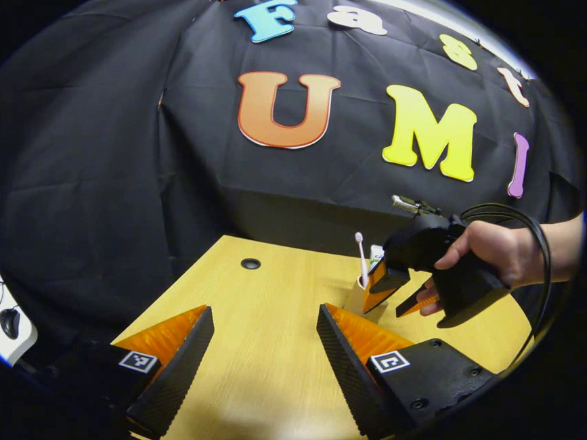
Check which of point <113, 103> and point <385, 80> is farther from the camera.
point <385, 80>
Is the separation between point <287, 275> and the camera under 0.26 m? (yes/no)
no
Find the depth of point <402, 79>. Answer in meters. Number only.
0.497
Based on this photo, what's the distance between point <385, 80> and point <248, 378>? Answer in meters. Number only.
0.896
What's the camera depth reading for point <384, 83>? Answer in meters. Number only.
0.516
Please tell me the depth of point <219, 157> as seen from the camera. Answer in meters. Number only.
0.591
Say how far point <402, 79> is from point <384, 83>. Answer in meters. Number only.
0.075
